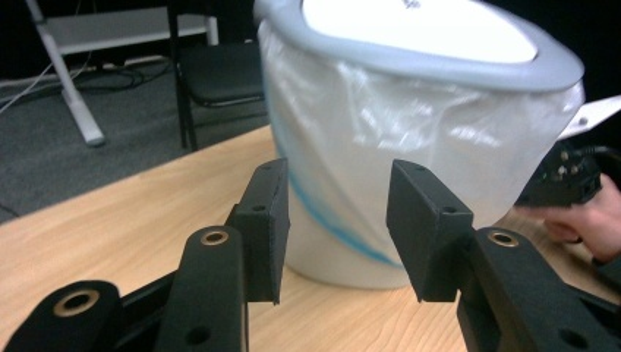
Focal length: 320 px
### Give me the depth of the point at (233,254).
1: 7 cm
2: 13 cm
1

### How do the point at (125,30) and the point at (290,104) compare, which is closer to the camera?
1: the point at (125,30)
2: the point at (290,104)
2

### Quick one: the thin plastic liner at (410,147) or the point at (139,285), which is farther out from the camera?
1: the thin plastic liner at (410,147)
2: the point at (139,285)
2

### Is the point at (469,110) less than 11 cm away from where the picture was taken?
1: No
2: Yes
1

### How much distance separates the camera from the point at (41,188)?
1: 212 cm
2: 115 cm
3: 62 cm
2

### What depth does the camera see the point at (394,226) at?
1: 10 cm
2: 19 cm
1

